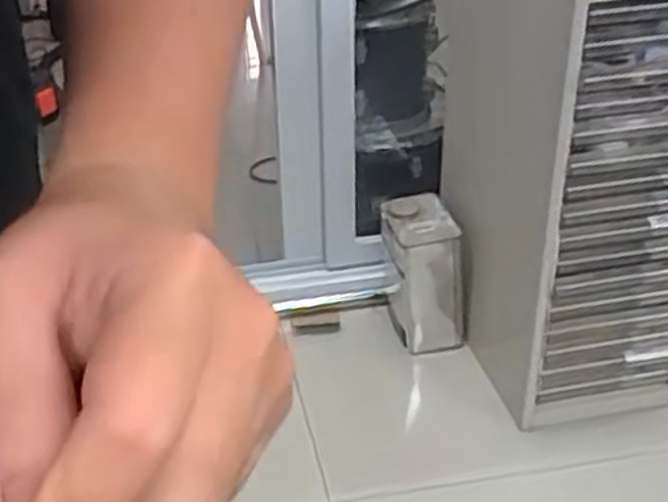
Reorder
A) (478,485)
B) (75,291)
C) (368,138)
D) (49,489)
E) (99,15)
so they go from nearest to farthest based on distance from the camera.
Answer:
(49,489), (75,291), (99,15), (478,485), (368,138)

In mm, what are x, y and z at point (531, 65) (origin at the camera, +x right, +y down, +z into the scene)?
(283, -268, 1282)

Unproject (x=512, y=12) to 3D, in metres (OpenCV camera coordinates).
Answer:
(0.267, -0.358, 1.334)

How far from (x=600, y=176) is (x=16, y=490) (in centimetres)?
112.8

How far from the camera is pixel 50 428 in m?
0.204

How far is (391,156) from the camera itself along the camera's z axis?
5.894 feet

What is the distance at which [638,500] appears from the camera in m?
1.315

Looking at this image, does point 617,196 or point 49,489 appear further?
point 617,196

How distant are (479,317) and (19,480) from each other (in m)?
1.329

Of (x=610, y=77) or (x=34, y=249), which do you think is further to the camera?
(x=610, y=77)

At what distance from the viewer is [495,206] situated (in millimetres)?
1390

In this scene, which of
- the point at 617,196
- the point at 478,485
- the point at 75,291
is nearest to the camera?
the point at 75,291

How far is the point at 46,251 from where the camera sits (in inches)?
8.80

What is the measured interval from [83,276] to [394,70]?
1694 mm

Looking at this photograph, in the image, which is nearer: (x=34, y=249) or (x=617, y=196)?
(x=34, y=249)

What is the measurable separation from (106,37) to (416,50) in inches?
60.63

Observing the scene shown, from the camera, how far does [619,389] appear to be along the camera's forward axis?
1413 mm

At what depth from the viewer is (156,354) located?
0.191 meters

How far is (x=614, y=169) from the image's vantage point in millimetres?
1217

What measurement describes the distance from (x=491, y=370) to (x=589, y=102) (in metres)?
0.517

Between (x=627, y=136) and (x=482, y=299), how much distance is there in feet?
1.275

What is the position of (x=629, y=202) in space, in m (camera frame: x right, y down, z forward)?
(0.411, -0.068, 1.253)

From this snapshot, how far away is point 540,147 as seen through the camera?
1.260 m
